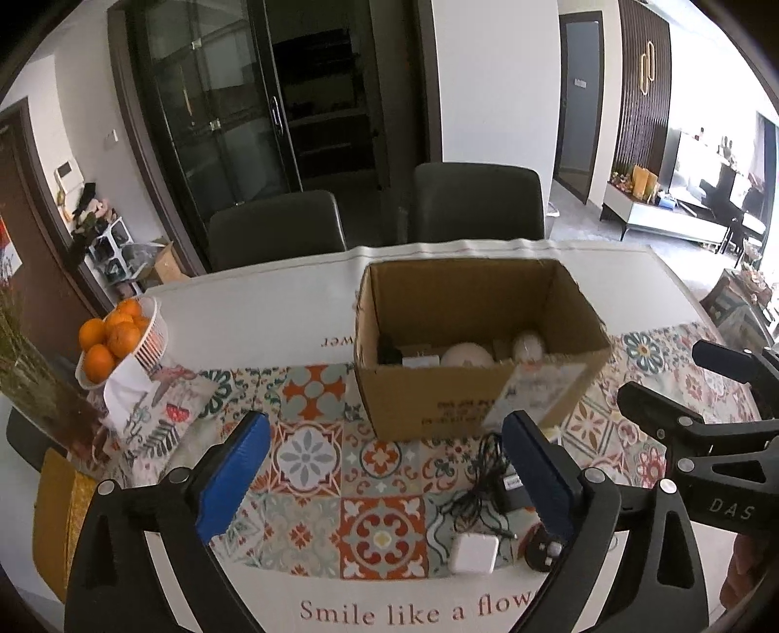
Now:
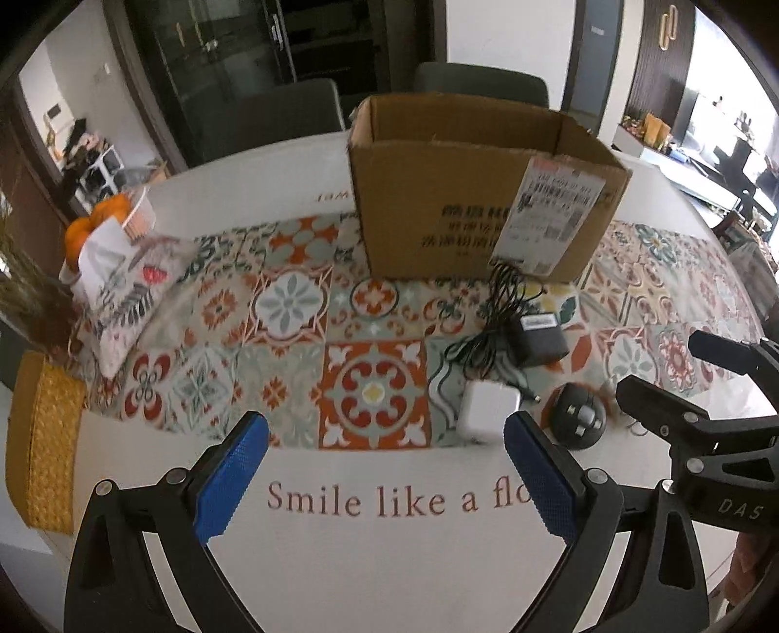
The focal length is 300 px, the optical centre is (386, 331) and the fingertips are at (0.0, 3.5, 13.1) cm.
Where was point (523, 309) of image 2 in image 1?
[505, 472]
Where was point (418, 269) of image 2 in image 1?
[417, 435]
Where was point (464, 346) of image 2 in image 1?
[455, 502]
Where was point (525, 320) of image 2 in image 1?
[506, 480]
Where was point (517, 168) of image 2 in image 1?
[503, 375]
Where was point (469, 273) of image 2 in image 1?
[462, 434]
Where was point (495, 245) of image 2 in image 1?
[485, 418]
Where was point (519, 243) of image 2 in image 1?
[505, 415]
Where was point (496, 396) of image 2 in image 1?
[479, 545]
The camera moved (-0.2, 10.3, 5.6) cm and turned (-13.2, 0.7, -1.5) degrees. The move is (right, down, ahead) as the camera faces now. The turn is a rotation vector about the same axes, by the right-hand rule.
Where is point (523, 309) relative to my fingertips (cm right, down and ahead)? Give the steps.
Match in image 1: (505, 472)
Lens distortion: too large to triangulate
Depth ~ 28.4 cm
Right of the camera ~ 14.0 cm
Down from the camera ~ -2.2 cm
Offset = (right, down, depth) - fingertips = (14.0, -2.2, 28.4) - (0.0, 3.5, 13.1) = (14.0, -5.7, 15.3) cm
Would the fingertips close on that exact spot? no
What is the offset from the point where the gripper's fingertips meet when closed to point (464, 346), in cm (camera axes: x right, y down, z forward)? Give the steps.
Match in image 1: (455, 502)
Lens distortion: too large to triangulate
Depth ~ 26.2 cm
Right of the camera ~ 7.0 cm
Down from the camera ~ 1.4 cm
Offset = (right, down, depth) - fingertips = (7.0, 1.4, 26.2) - (0.0, 3.5, 13.1) = (7.0, -2.1, 13.1) cm
Would the fingertips close on that exact spot? no
